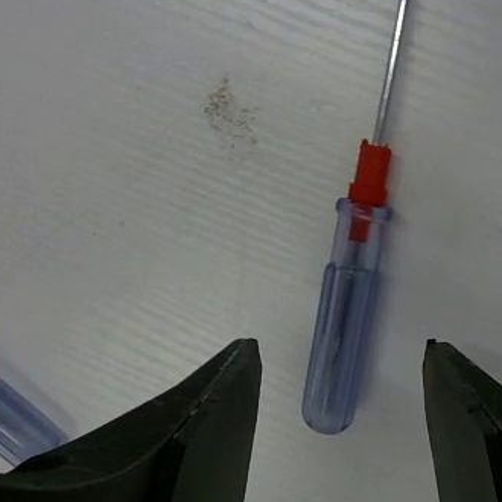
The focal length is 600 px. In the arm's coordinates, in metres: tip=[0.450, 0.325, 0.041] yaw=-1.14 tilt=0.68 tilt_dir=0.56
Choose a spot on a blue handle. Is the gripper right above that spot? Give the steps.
Blue handle: pixel (349, 294)
Where the gripper would land: (348, 328)
Offset right in the image: about 0.001 m
Offset up in the image: about 0.011 m
Image right, in the arm's axes = (cos(yaw), sin(yaw)) = (cos(-1.14), sin(-1.14)) = (0.418, -0.909)
Image up, in the arm's axes = (-sin(yaw), cos(yaw)) = (0.909, 0.418)
Move = offset right * image right + offset up * image up = 0.001 * (0.418, -0.909) + 0.011 * (0.909, 0.418) = (0.010, 0.004) m
Goal = tip + move = (0.450, 0.325) + (0.010, 0.004) = (0.460, 0.329) m
Length of the move = sqrt(0.010^2 + 0.004^2) = 0.011 m
Lined up (within 0.02 m)? 0.011 < 0.02, so yes
